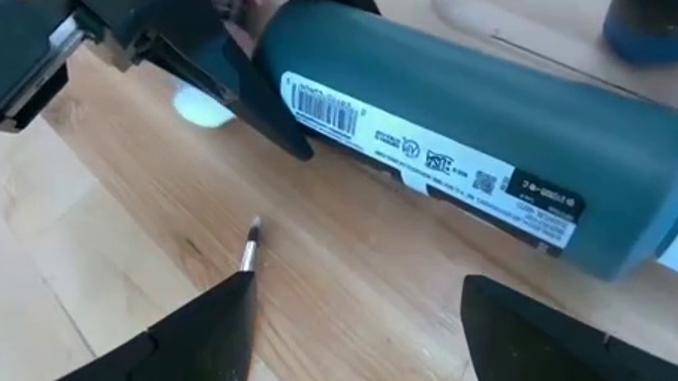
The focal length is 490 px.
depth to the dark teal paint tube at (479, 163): 0.126 metres
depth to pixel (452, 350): 0.153 metres
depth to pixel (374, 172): 0.191 metres
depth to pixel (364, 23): 0.159 metres
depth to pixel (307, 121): 0.169 metres
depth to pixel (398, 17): 0.229 metres
